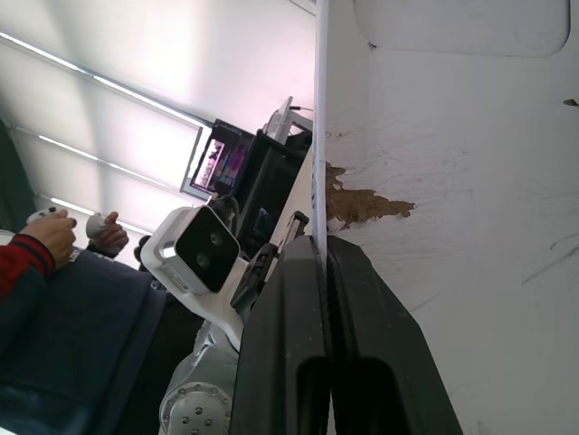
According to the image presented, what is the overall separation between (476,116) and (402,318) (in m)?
0.09

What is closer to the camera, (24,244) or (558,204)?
(558,204)

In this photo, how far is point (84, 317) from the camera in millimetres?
853

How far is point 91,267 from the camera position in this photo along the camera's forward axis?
918mm

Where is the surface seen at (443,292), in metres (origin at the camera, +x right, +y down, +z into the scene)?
(0.051, 0.024, 0.114)

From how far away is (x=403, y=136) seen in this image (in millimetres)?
123

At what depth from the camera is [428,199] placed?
11.9 centimetres

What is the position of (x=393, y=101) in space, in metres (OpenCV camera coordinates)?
(0.039, -0.041, 0.126)

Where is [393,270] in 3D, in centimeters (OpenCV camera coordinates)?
(3.5, 1.7, 11.5)

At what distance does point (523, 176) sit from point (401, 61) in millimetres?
59

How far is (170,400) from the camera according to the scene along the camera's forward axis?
0.27m

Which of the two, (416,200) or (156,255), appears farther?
(156,255)

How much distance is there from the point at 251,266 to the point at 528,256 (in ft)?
0.53

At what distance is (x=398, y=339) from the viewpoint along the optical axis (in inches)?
2.47

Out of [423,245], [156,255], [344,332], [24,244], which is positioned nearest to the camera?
[344,332]

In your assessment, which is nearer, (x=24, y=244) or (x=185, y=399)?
(x=185, y=399)

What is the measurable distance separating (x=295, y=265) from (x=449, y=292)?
0.211 ft

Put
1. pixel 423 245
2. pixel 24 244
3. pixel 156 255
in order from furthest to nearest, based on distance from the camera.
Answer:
pixel 24 244 > pixel 156 255 > pixel 423 245

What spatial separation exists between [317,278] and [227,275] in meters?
0.17

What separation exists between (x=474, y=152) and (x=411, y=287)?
0.05 meters

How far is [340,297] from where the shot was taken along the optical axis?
6.9 centimetres

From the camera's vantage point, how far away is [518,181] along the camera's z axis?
121mm

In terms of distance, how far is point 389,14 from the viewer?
0.13m
